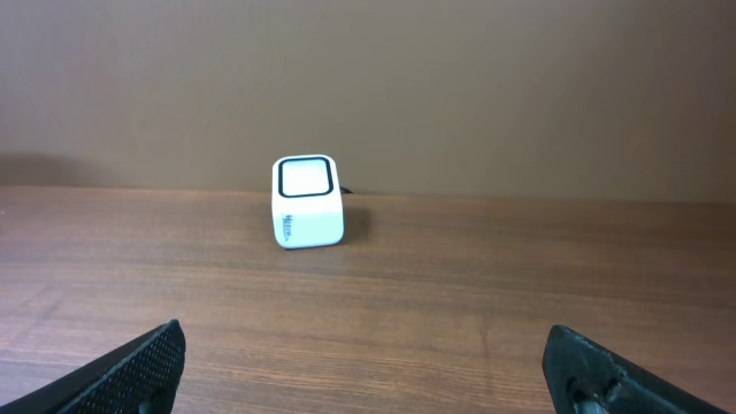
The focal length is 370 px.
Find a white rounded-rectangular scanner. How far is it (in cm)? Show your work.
Location: (305, 189)
Opposite edges: (271, 204), (341, 198)
Size in the image = sqrt((341 - 271)**2 + (204 - 198)**2) = 70 px
True size ~ 9.0 cm
Distance from the camera = focal length * true size / size in the image = 370 * 9.0 / 70 = 47.6 cm
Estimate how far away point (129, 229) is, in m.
0.55
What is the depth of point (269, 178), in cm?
65.9
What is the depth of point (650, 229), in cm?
51.5
